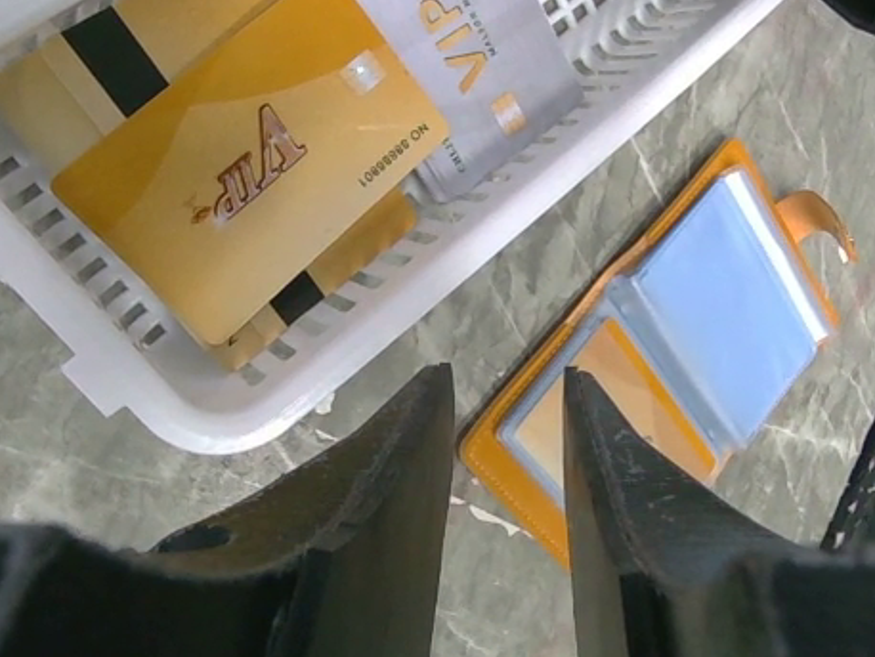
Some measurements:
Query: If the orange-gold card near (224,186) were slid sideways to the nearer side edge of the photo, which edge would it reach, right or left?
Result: Left
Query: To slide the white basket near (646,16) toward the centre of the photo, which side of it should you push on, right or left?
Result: Right
